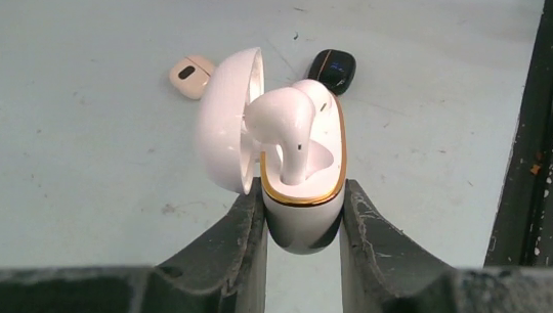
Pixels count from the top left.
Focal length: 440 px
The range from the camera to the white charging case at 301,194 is 109 mm.
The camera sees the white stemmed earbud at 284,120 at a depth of 106 mm.
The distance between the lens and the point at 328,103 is 130 mm.
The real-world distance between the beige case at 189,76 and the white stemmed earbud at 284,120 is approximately 374 mm.
